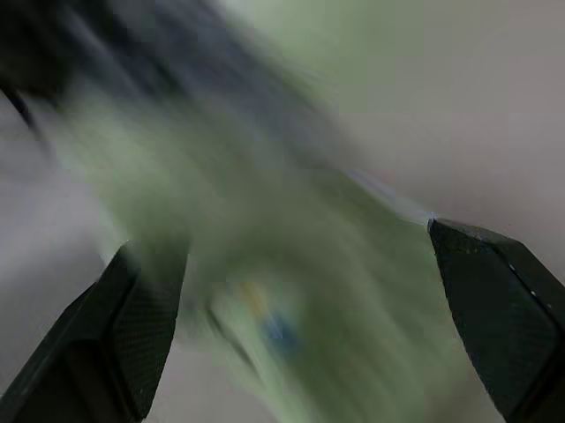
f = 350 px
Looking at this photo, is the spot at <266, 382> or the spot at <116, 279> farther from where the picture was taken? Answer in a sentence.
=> When the spot at <266, 382> and the spot at <116, 279> are compared by camera distance, the farther is the spot at <266, 382>.
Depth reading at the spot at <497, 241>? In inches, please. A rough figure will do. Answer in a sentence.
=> In this image, the depth of the spot at <497, 241> is roughly 3 inches.
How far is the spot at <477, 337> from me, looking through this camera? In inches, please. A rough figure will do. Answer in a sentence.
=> From the viewpoint of this photo, the spot at <477, 337> is 3 inches away.
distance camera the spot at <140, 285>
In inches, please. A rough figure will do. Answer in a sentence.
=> The camera depth at the spot at <140, 285> is 3 inches.
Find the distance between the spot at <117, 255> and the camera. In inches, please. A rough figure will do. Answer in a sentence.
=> The estimated depth of the spot at <117, 255> from the camera is 3 inches.
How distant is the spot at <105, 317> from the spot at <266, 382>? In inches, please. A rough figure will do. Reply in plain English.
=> Straight-line distance, the spot at <266, 382> to the spot at <105, 317>: 4 inches.
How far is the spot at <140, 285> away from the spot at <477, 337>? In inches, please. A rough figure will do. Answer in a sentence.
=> Going straight from the spot at <140, 285> to the spot at <477, 337> covers 3 inches.
